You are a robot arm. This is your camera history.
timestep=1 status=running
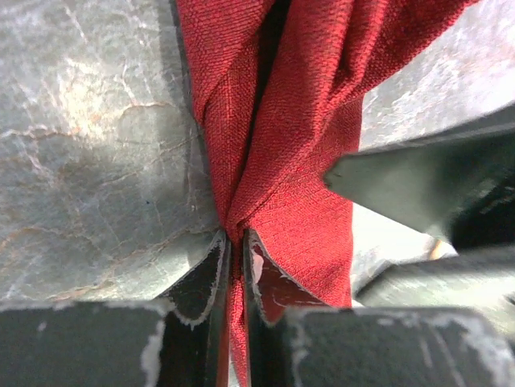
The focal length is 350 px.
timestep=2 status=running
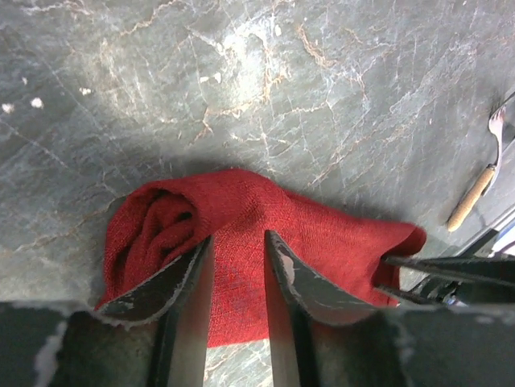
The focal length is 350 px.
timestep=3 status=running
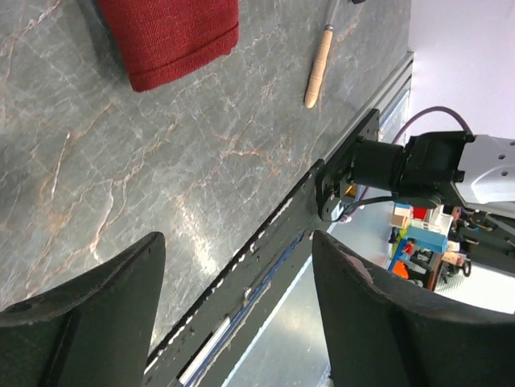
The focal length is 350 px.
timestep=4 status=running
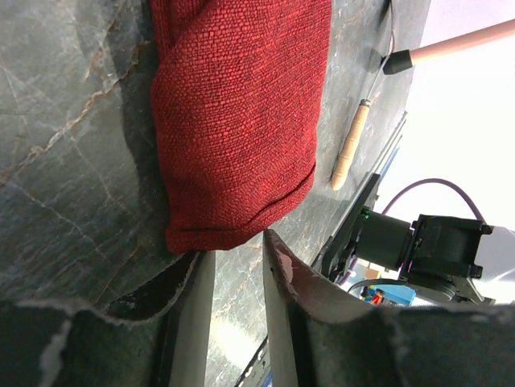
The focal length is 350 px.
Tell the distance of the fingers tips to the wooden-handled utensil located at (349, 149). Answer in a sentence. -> The wooden-handled utensil located at (349, 149) is located 186 mm from the end effector's fingertips.
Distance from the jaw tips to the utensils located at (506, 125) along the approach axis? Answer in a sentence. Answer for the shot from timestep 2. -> The approach-axis offset between the TCP and the utensils located at (506, 125) is 194 mm.
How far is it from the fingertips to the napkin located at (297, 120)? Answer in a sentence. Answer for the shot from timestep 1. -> The distance separating the napkin located at (297, 120) from the fingertips is 58 mm.
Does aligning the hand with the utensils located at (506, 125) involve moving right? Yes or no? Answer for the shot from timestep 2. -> Yes.
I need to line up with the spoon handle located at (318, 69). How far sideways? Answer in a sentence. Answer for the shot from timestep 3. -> The lateral offset of the spoon handle located at (318, 69) from the gripper fingertips is 81 mm right.
